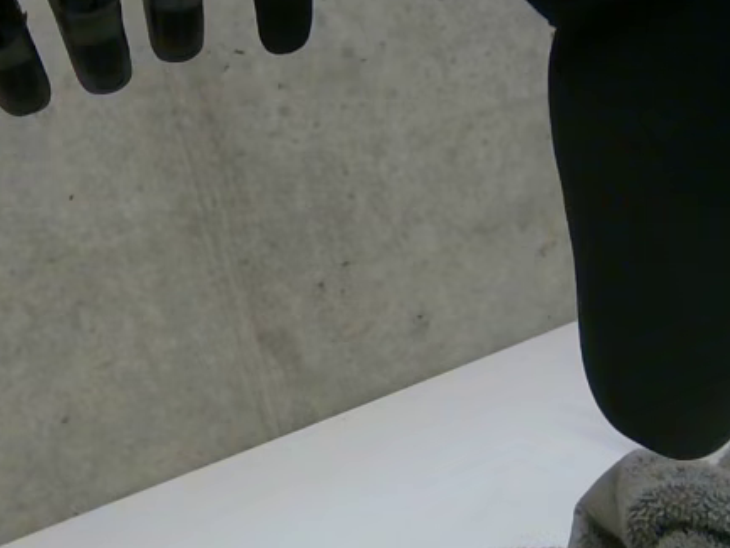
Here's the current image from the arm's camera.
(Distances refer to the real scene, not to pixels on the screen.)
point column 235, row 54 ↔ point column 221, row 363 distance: 0.337 metres
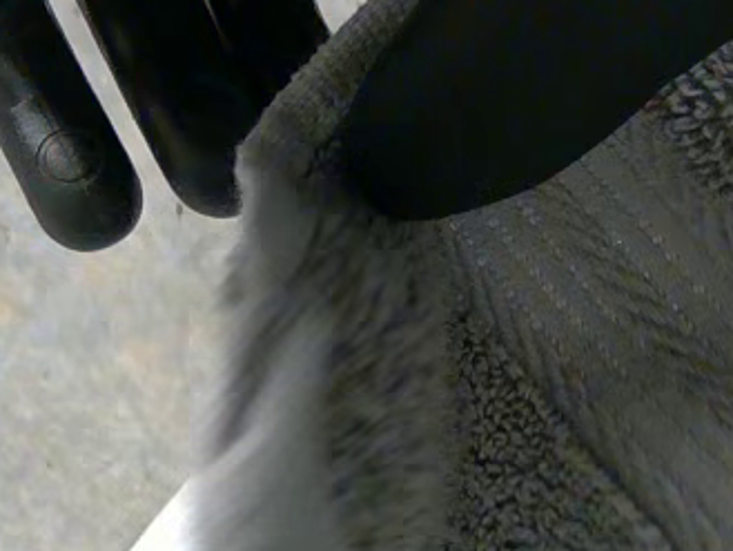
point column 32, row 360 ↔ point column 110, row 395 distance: 0.047 metres
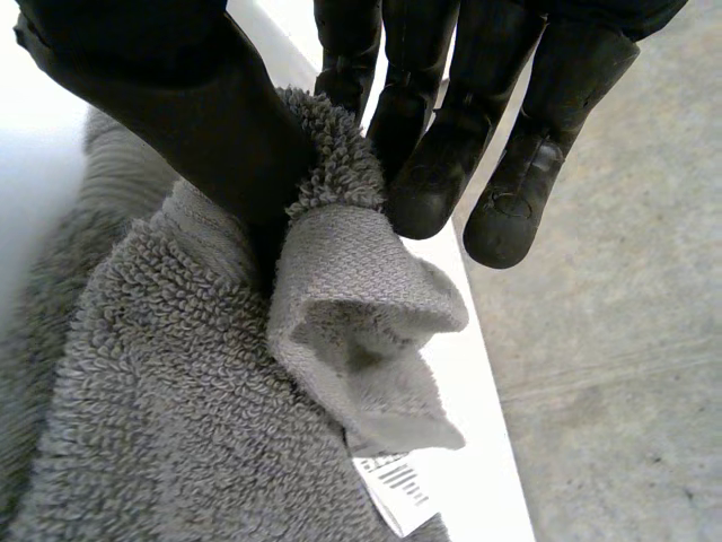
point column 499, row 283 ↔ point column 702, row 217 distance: 0.257 metres
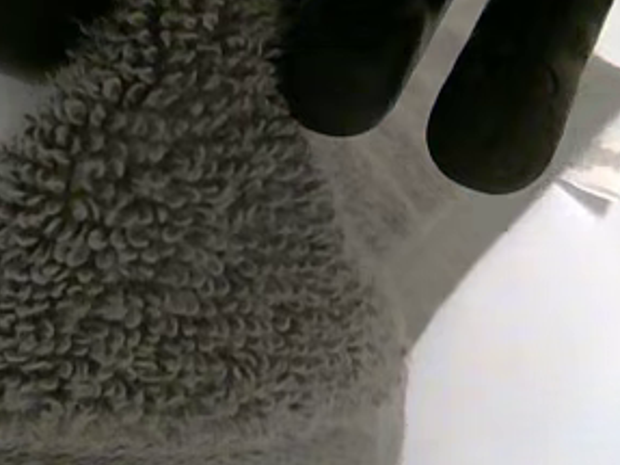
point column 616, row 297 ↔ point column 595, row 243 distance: 0.022 metres
